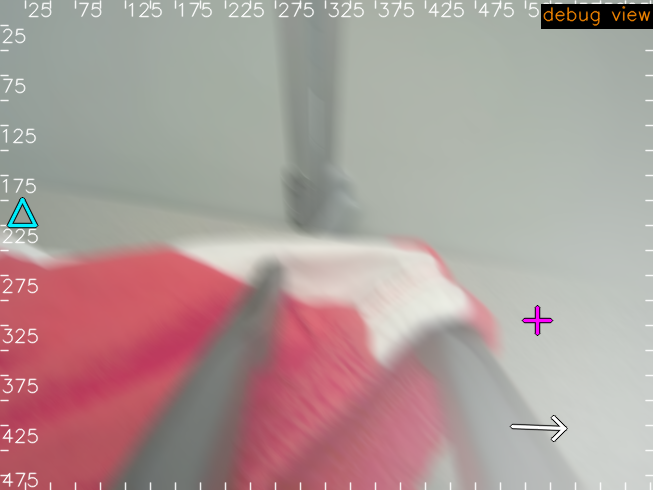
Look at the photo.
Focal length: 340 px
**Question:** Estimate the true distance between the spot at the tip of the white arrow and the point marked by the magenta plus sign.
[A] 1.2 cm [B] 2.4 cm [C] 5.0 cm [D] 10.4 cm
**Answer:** [C] 5.0 cm

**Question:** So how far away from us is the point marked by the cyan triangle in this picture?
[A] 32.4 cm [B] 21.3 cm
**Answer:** [B] 21.3 cm

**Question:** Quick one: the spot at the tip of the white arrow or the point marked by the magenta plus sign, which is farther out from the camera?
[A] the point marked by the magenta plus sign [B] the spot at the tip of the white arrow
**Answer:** [A] the point marked by the magenta plus sign

